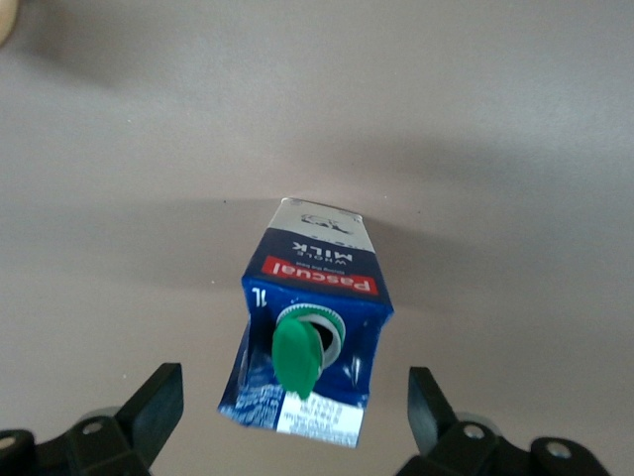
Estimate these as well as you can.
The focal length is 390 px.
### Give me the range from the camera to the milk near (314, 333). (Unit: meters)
Approximately 0.156m.

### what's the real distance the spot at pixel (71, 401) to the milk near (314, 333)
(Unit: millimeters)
Approximately 403mm.

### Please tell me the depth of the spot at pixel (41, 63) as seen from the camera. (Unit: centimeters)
Approximately 31.6cm.

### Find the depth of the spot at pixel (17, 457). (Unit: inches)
Approximately 3.6in.

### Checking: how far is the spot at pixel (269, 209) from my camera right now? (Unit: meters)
Approximately 0.352m.

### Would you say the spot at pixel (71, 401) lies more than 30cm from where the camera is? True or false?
True.

